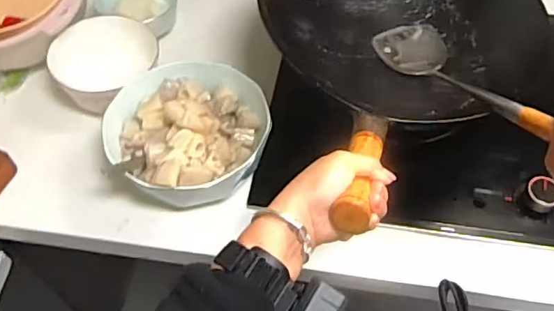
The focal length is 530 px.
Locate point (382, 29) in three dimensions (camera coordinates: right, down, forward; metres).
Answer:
(0.154, -0.183, 0.778)

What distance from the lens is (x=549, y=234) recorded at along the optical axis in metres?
0.673

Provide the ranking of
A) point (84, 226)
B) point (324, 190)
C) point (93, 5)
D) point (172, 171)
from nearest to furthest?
point (324, 190), point (172, 171), point (84, 226), point (93, 5)

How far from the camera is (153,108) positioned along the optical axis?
2.308ft

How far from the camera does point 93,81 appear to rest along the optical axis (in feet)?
2.521

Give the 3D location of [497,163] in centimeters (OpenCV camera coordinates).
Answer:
(31.5, 1.1, 74.8)

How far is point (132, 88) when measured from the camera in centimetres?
71.3

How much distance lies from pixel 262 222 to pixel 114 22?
501 mm

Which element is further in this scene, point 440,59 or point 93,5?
point 93,5

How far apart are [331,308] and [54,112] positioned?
0.645 metres

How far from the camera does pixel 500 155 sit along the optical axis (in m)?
0.744

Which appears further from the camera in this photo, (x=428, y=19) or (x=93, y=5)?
(x=93, y=5)

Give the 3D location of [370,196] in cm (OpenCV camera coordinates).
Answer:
(7.6, 3.3, 42.9)

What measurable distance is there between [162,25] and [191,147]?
314mm

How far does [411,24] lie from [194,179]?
1.303 ft

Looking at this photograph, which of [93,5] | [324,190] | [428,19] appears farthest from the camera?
[93,5]

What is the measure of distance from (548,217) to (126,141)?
1.834ft

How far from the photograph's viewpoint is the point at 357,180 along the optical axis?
43.7 centimetres

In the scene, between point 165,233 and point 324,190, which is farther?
point 165,233

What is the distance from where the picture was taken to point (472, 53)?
2.409 ft

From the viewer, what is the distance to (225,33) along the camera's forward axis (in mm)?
909

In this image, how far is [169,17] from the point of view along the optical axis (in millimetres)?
896

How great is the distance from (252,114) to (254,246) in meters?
0.345
